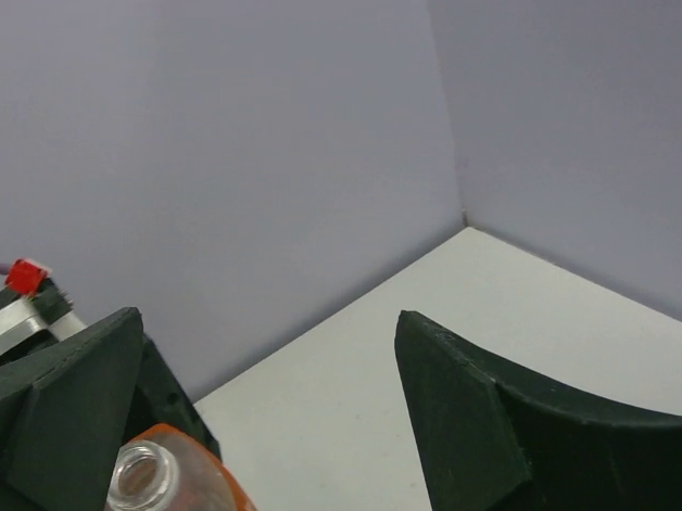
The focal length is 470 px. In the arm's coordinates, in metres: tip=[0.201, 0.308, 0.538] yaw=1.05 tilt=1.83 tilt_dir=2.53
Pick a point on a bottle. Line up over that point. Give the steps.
Bottle: pixel (174, 485)
Where the gripper would land: below the image
Gap right in the image ≈ -0.068 m
Gap up in the image ≈ -0.003 m
Image right, in the arm's axes = (cos(yaw), sin(yaw)) = (cos(1.05), sin(1.05)) = (0.498, 0.867)
Image up, in the arm's axes = (-sin(yaw), cos(yaw)) = (-0.867, 0.498)
Move = gap right * image right + gap up * image up = -0.068 * (0.498, 0.867) + (-0.003) * (-0.867, 0.498) = (-0.031, -0.060) m
Target = tip + move = (0.201, 0.308) + (-0.031, -0.060) = (0.170, 0.248) m
Distance to move = sqrt((-0.031)^2 + (-0.060)^2) = 0.068 m
Lined up to begin with (within 0.02 m)? 0.068 >= 0.02, so no
